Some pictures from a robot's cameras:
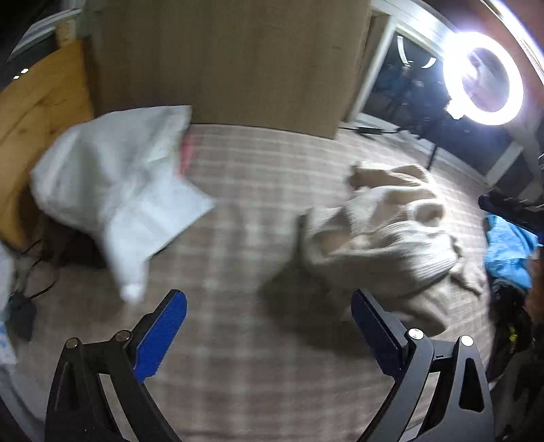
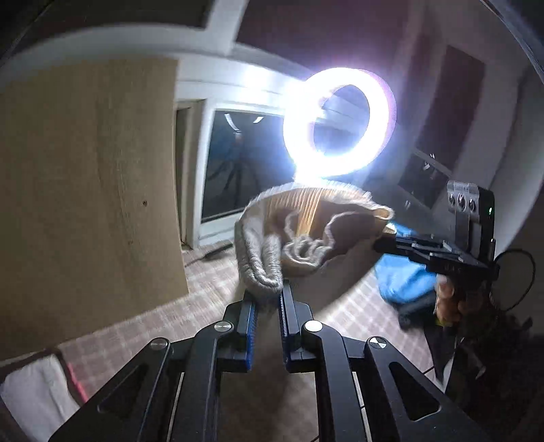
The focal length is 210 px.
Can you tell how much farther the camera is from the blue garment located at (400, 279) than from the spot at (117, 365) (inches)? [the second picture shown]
9.8 inches
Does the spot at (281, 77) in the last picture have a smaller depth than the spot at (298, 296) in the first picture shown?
No
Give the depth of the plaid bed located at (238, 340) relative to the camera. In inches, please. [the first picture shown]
7.8 inches
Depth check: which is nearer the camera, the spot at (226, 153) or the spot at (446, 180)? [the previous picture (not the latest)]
The spot at (226, 153)
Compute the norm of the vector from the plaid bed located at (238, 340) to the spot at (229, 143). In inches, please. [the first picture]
12.2 inches
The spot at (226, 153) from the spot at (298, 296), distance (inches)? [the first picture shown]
10.0 inches
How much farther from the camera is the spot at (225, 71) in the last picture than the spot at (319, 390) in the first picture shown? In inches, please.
3.9 inches
